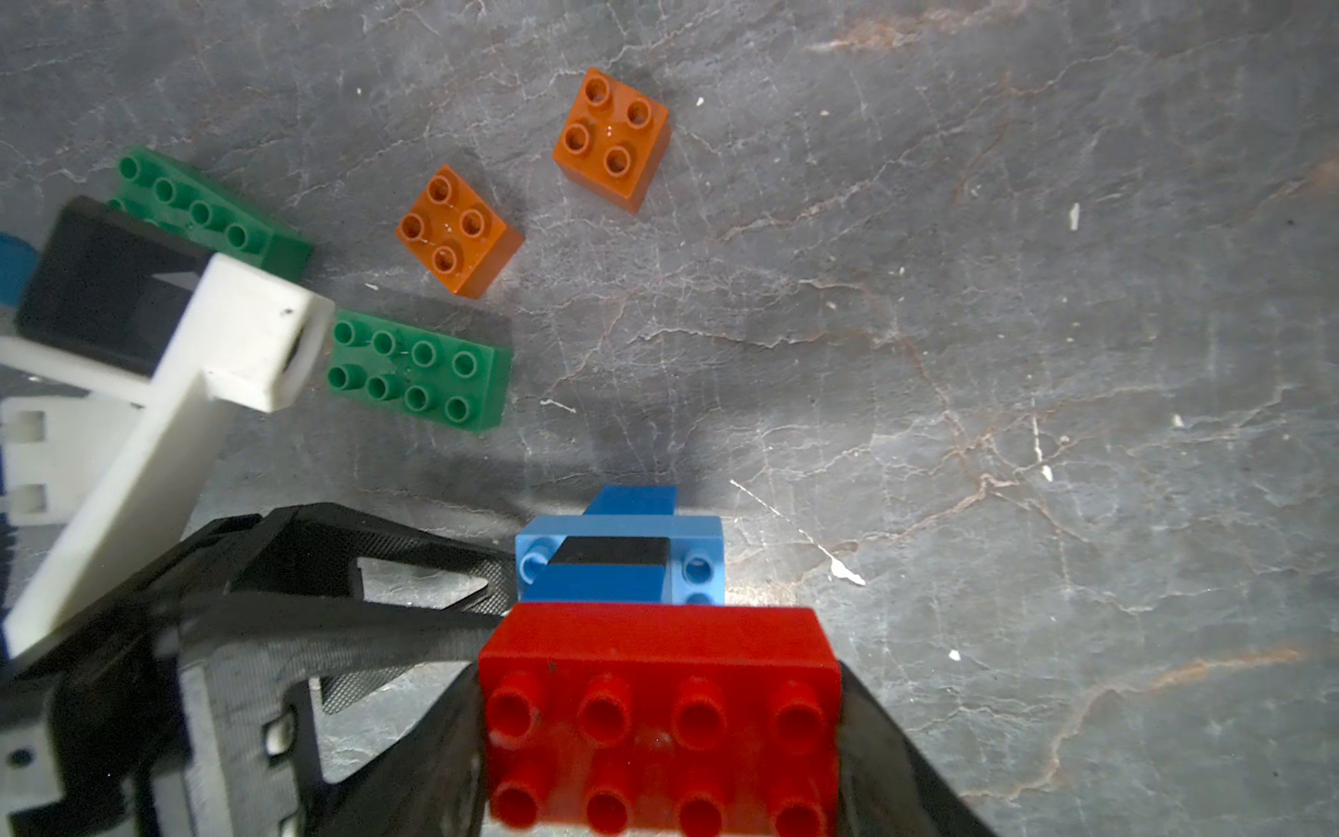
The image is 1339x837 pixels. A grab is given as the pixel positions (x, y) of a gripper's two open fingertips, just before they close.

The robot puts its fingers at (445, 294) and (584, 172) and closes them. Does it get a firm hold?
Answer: No

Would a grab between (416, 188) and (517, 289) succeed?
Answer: Yes

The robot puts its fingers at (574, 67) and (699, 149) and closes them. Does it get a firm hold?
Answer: Yes

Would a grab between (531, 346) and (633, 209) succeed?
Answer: No

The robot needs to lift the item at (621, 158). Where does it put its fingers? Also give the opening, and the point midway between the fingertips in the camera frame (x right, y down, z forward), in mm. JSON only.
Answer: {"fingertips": [[551, 116], [680, 186]], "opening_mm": 55, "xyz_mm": [-15, -94, 177]}

